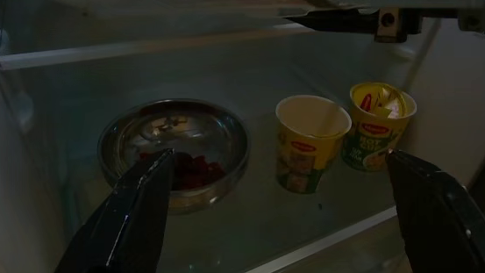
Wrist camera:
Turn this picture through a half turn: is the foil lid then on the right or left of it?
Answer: Left
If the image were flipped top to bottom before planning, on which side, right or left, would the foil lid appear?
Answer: Right
